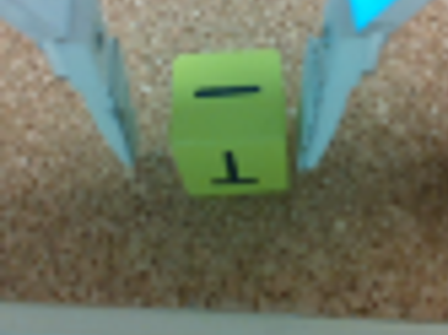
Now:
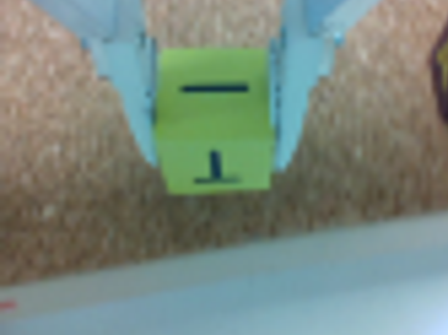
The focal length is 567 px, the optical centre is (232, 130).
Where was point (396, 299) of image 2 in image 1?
out of view
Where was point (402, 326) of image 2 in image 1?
out of view
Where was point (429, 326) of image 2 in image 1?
out of view
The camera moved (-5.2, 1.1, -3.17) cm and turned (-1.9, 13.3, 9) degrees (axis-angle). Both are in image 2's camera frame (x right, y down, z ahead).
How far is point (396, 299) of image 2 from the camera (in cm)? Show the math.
Match in image 1: out of view, so can't triangulate
Depth ≈ 30.0 cm
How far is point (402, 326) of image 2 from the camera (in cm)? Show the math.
Match in image 1: out of view, so can't triangulate
Depth ≈ 29.4 cm
